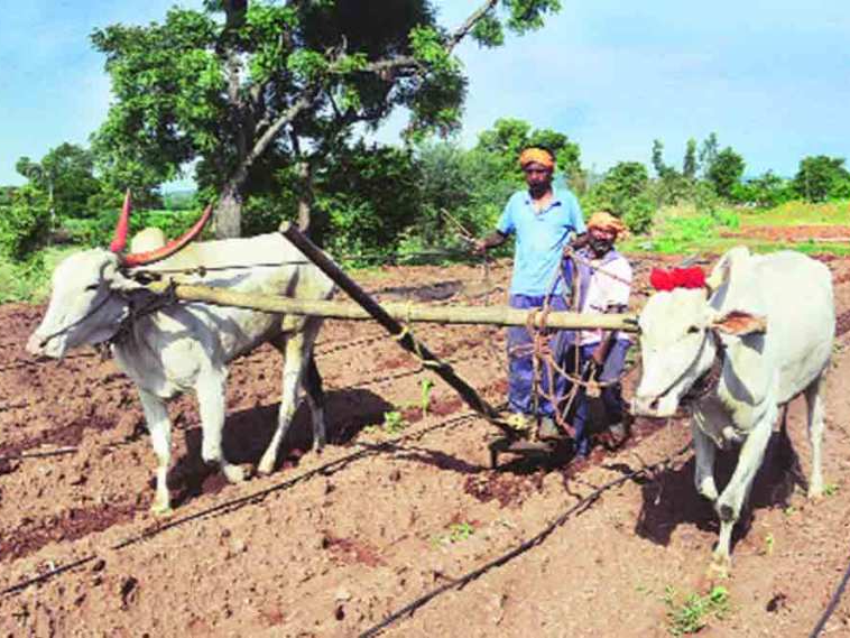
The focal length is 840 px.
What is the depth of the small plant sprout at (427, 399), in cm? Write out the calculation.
Opposite edges: (426, 378), (425, 416)
True size ~ 36.8 cm
Apparent size = sqrt((426 - 425)**2 + (416 - 378)**2) = 38 px
Depth = focal length * true size / apparent size = 840 * 36.8 / 38 = 813.5 cm
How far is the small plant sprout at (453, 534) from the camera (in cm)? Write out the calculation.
Opposite edges: (436, 539), (474, 528)
True size ~ 26.2 cm
Apparent size = sqrt((474 - 436)**2 + (539 - 528)**2) = 40 px
Depth = focal length * true size / apparent size = 840 * 26.2 / 40 = 550.2 cm
